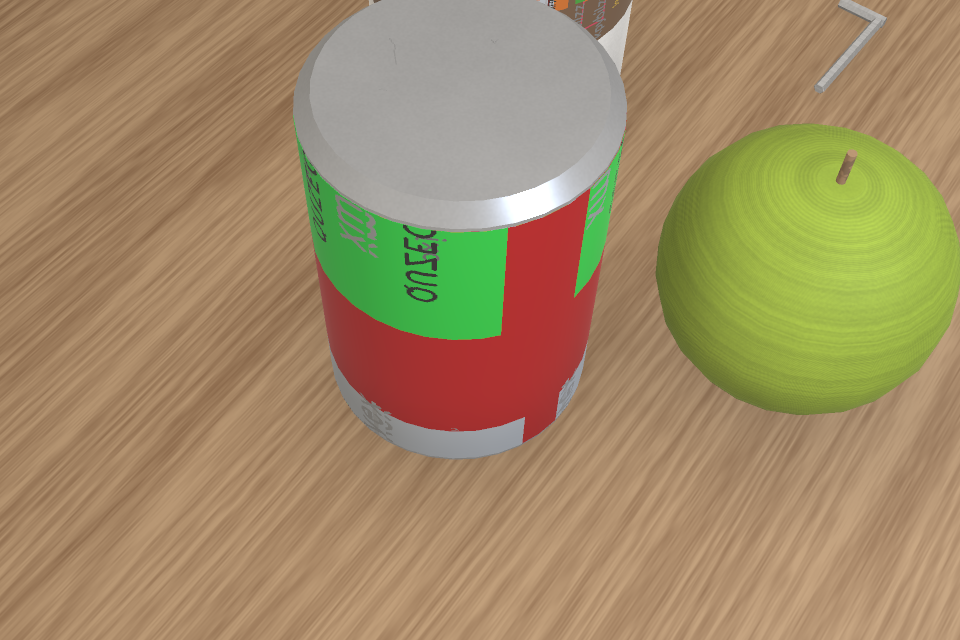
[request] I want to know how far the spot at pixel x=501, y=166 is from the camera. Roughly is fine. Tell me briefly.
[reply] 244 mm, roughly.
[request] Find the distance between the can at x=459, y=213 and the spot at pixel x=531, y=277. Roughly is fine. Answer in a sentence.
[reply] I'd say 29 mm.
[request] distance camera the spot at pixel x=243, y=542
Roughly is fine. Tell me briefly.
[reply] Around 313 mm.
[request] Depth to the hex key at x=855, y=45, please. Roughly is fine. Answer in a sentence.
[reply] It's 420 mm away.
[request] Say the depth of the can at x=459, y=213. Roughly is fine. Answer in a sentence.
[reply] The camera is 239 mm from the can at x=459, y=213.
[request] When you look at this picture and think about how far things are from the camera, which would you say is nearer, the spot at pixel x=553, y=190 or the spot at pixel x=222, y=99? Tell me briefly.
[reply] The spot at pixel x=553, y=190, by the look of it.
